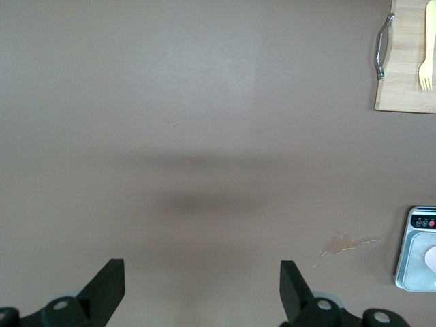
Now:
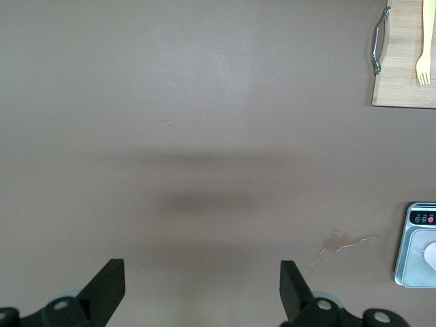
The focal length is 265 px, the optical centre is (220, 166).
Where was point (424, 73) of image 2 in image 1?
[426, 78]
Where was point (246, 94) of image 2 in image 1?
[251, 97]
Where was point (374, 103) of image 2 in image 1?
[377, 107]
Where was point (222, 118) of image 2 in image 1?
[227, 120]
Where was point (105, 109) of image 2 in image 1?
[111, 109]
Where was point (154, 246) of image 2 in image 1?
[157, 246]
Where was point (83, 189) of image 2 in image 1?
[88, 188]
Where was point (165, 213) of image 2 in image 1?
[169, 213]
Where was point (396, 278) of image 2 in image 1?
[397, 281]
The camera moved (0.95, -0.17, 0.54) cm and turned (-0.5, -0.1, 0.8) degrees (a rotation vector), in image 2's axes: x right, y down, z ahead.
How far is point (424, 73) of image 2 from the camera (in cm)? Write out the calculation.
Match in image 1: (426, 78)
Lens distortion: small
Corrected for the turn = (426, 78) rotated by (0.5, 0.1, -0.8) degrees = (426, 72)
Disparity in x = 426 − 424 = 2 px, too small to triangulate
Depth by eye ≈ 50.7 cm
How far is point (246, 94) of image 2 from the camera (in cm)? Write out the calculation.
Match in image 1: (251, 97)
Lens distortion: small
Corrected for the turn = (251, 97) rotated by (0.5, 0.1, -0.8) degrees = (251, 94)
Disparity in x = 251 − 246 = 5 px, too small to triangulate
Depth by eye ≈ 51.2 cm
